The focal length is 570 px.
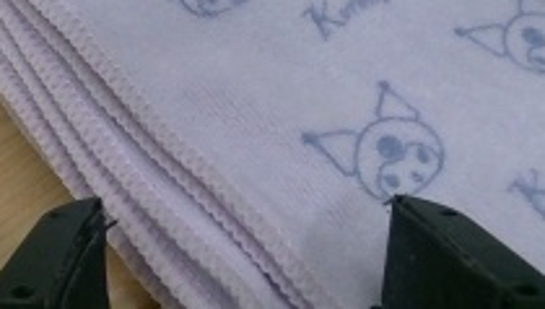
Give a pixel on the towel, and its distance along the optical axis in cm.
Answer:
(364,63), 13.9 cm

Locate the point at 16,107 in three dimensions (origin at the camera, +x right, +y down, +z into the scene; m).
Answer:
(-0.060, -0.011, 0.126)

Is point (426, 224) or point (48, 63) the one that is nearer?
point (426, 224)

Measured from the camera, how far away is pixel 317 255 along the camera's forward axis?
0.322ft

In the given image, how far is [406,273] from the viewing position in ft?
0.296

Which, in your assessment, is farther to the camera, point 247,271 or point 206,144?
point 206,144

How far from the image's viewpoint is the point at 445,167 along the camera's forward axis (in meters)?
0.113

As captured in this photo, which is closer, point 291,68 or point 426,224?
point 426,224

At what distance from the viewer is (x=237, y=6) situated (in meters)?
0.139

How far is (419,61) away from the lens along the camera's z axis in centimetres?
14.3

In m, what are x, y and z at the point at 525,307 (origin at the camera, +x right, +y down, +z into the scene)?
(0.029, 0.018, 0.069)

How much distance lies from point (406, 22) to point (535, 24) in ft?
0.107

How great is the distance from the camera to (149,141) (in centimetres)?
11.6

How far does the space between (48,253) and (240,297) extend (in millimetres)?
31

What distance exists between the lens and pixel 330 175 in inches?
4.22

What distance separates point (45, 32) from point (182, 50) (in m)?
0.032

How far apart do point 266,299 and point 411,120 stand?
0.060 metres

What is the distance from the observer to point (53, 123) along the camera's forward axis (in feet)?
0.396
